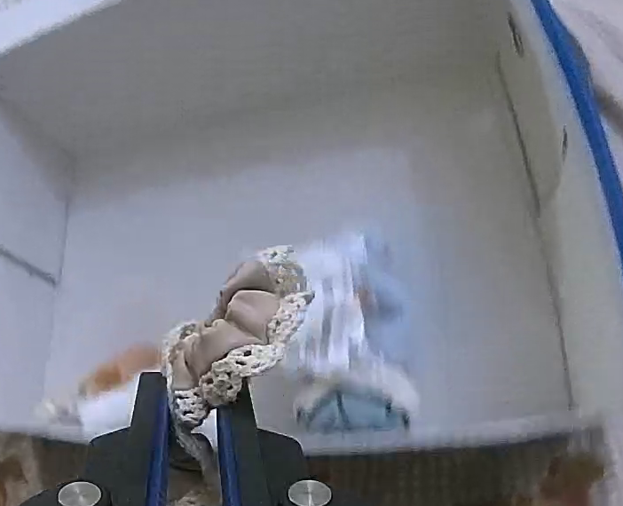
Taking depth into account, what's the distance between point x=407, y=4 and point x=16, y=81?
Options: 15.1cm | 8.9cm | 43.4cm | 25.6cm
25.6cm
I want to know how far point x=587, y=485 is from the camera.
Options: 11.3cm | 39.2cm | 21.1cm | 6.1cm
21.1cm
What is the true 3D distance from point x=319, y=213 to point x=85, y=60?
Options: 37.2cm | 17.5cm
17.5cm
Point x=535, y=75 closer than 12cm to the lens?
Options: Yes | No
No
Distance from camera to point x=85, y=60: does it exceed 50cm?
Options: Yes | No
No
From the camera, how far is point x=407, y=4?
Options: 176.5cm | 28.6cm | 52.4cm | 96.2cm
28.6cm
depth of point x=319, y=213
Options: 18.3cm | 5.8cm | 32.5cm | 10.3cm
32.5cm
